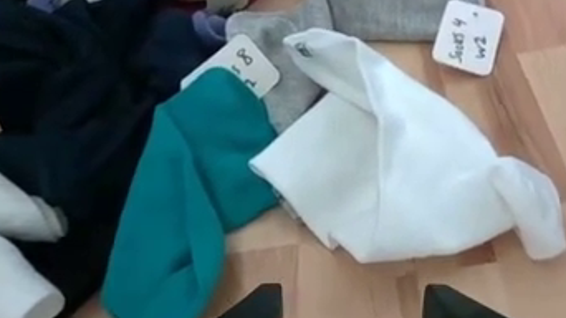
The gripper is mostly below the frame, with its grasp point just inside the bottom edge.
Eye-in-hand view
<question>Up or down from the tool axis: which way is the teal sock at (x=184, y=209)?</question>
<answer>Down</answer>
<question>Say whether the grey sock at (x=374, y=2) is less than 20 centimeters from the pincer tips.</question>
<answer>No</answer>
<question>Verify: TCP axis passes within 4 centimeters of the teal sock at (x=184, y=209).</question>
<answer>No</answer>
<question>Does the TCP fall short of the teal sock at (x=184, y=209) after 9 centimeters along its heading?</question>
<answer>Yes</answer>
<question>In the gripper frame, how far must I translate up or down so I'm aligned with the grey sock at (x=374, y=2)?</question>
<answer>7.0 centimeters up</answer>
